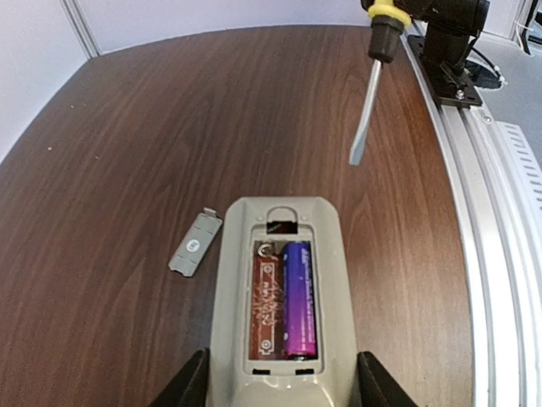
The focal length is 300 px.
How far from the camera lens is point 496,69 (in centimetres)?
33.9

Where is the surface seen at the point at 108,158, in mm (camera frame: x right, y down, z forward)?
(-203, -57, 330)

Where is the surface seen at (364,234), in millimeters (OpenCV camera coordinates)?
(75, 24, 227)

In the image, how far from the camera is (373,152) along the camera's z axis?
0.276m

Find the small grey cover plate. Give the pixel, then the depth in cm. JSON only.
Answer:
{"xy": [194, 243], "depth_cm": 24.1}

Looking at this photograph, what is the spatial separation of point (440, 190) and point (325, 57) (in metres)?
0.269

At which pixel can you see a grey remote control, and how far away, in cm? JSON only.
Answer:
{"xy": [282, 258], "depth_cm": 10.8}

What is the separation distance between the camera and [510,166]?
0.794ft

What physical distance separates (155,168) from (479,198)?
1.085 ft

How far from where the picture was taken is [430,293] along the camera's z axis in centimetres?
19.0

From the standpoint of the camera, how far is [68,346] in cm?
19.8

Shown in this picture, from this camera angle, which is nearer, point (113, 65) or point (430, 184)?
point (430, 184)

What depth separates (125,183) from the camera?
0.299 meters

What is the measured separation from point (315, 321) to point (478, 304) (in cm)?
17.1

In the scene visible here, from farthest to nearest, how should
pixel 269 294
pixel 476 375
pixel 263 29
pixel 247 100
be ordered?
pixel 263 29 > pixel 247 100 > pixel 476 375 > pixel 269 294

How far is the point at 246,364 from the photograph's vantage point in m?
0.078

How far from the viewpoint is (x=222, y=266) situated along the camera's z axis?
10.6 cm

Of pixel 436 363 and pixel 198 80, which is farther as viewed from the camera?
pixel 198 80

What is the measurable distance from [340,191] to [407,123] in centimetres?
12.6
